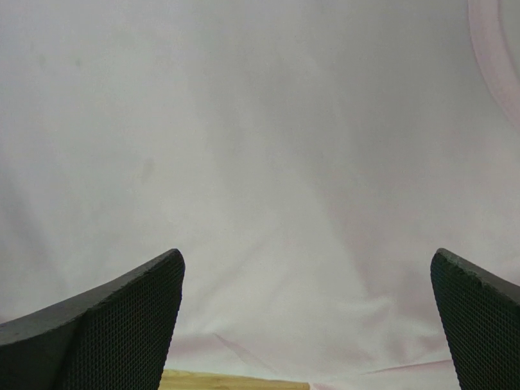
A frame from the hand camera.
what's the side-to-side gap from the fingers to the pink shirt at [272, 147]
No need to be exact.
1 in to the left

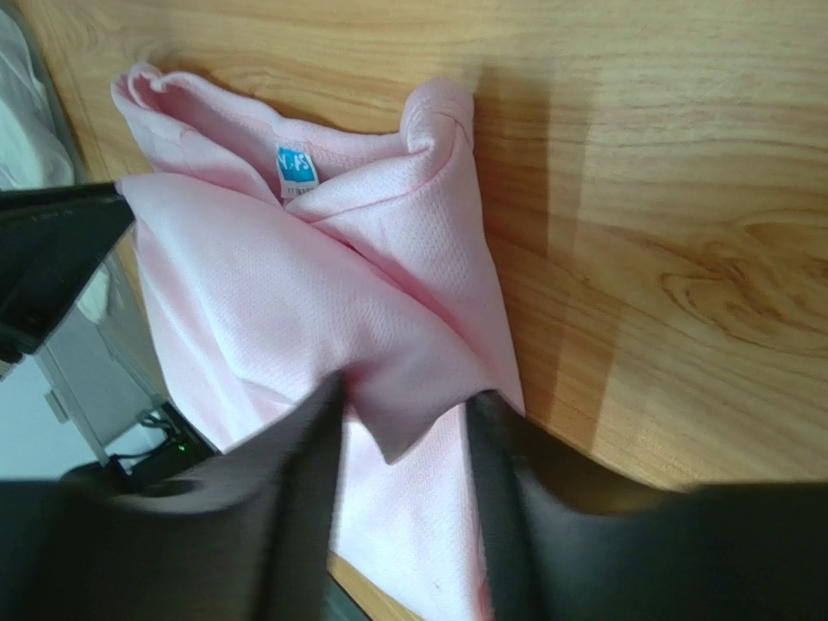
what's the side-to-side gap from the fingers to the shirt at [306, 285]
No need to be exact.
1 in to the left

